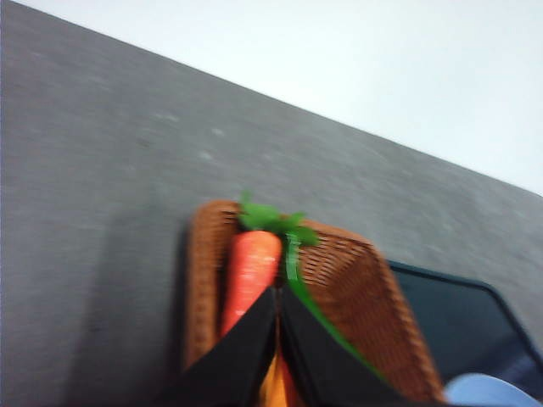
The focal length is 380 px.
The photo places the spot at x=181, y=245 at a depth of 36.9 cm.
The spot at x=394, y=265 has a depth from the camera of 49.9 cm.
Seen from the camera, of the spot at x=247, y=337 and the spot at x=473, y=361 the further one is the spot at x=473, y=361.
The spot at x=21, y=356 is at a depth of 24.3 cm.
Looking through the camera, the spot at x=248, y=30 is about 66.4 cm away.
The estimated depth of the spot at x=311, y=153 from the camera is 64.9 cm.
